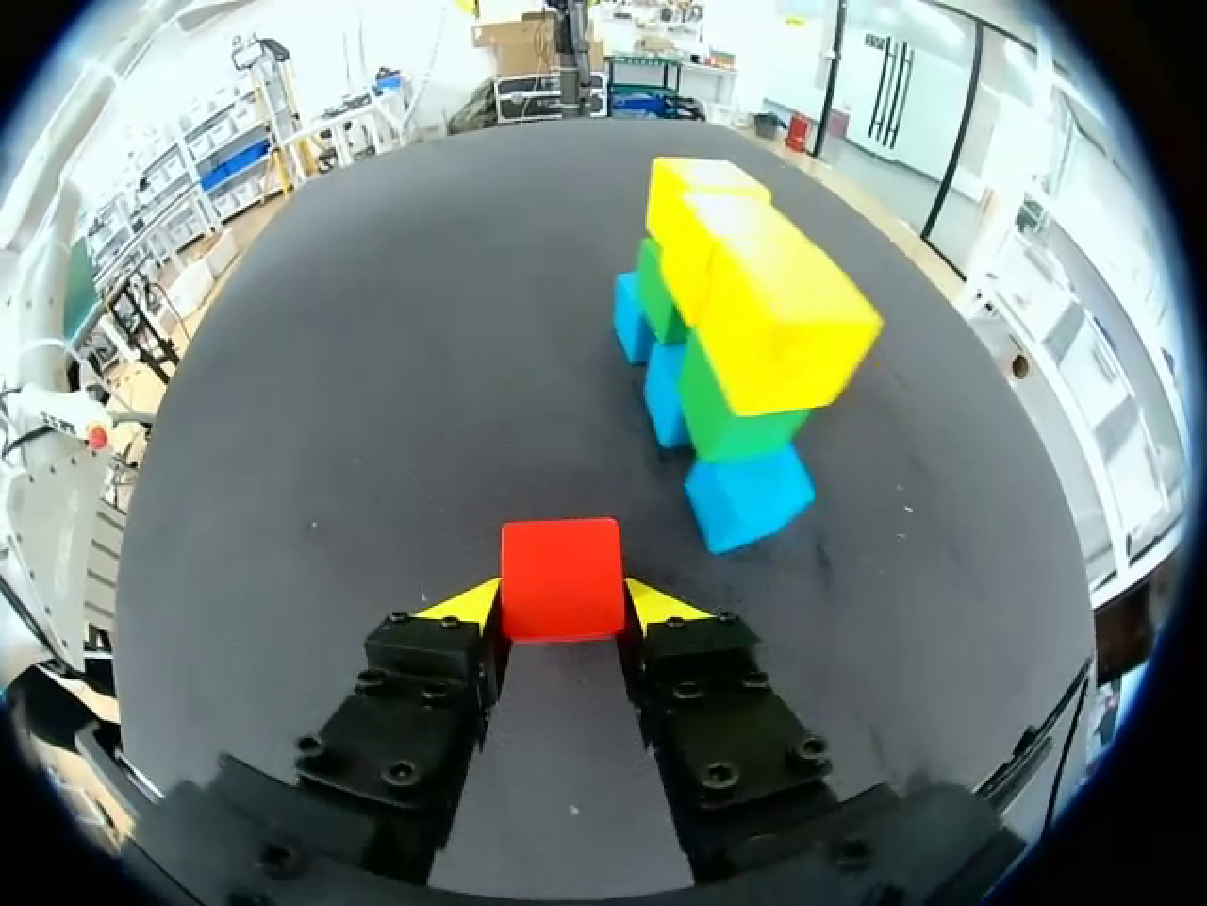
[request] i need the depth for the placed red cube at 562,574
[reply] around 95 millimetres
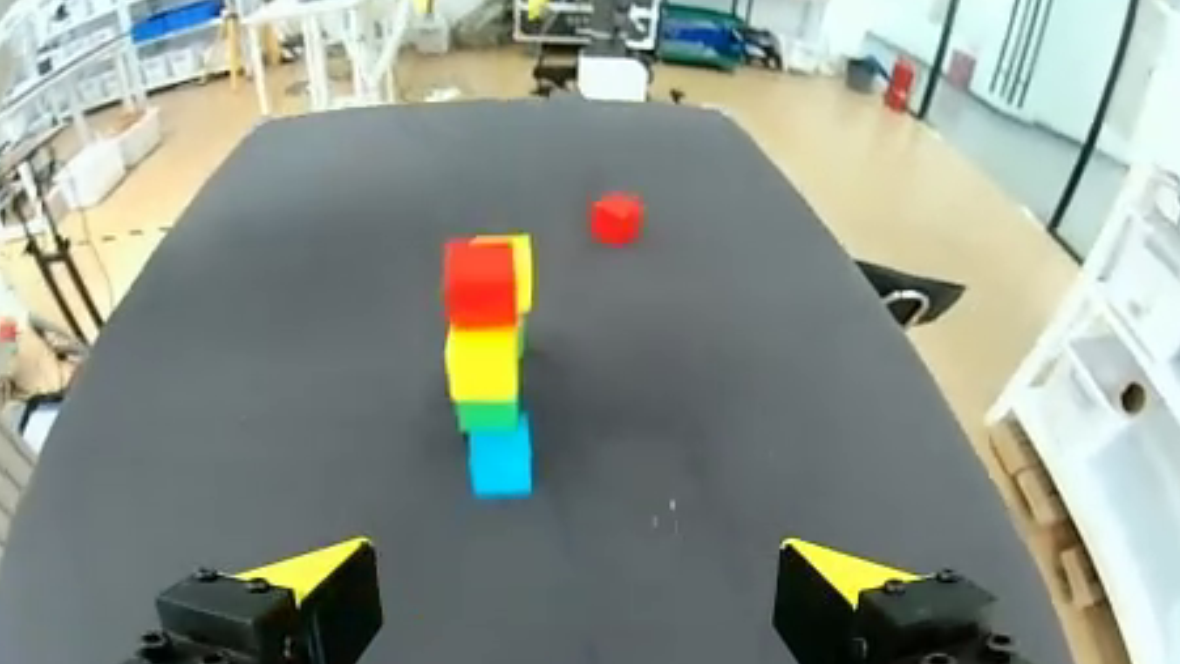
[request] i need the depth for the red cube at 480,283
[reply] around 224 millimetres
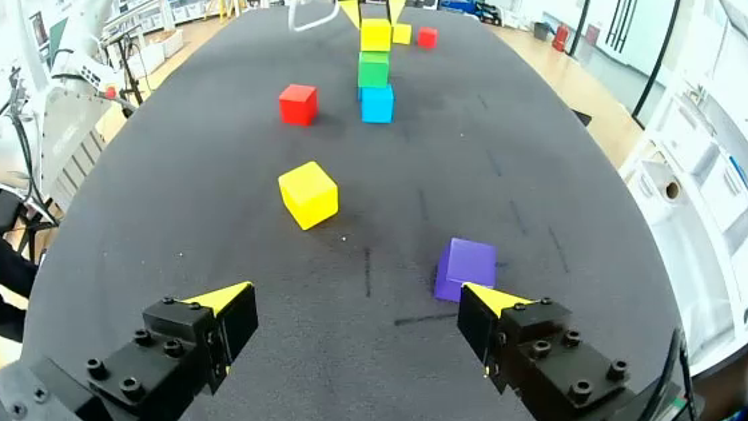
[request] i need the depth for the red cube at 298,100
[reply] around 258 millimetres
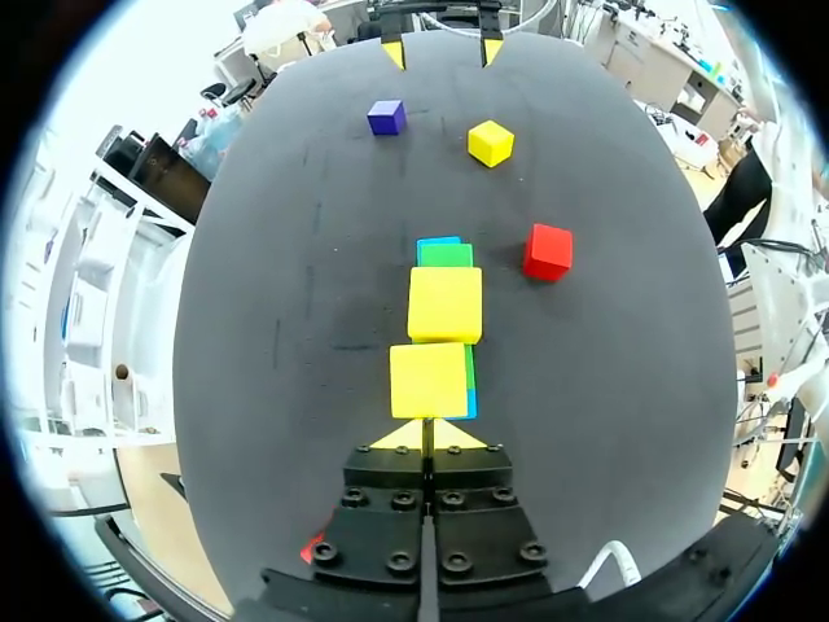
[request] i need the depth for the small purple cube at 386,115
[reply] around 224 millimetres
